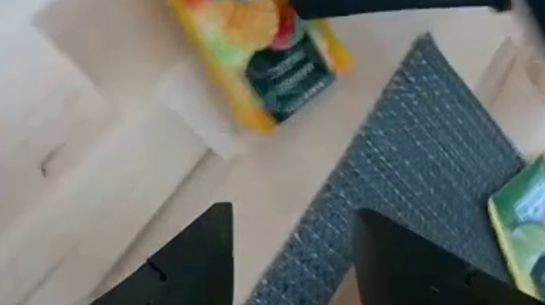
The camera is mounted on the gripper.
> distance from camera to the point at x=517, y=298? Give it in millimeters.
around 68 mm
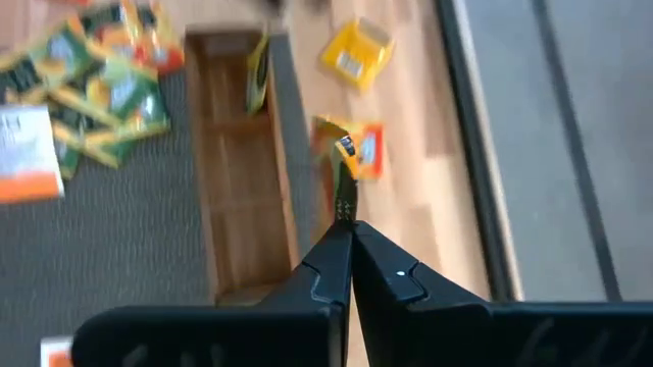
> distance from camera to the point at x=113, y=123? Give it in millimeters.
around 316 mm
